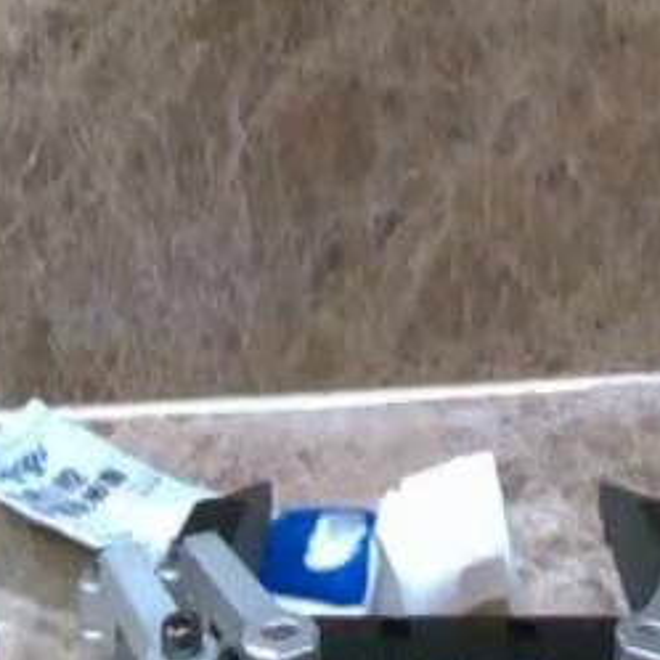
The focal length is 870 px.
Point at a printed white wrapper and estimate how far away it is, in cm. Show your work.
Pixel: (43, 462)
Opposite edges: (40, 522), (86, 430)
Span in pixels = sqrt((86 - 40)**2 + (522 - 430)**2) = 103 px
True span ~ 2.8 cm
Depth = focal length * true span / span in pixels = 870 * 2.8 / 103 = 23.7 cm
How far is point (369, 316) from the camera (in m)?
0.281
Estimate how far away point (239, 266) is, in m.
0.271
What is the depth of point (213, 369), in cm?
27.9
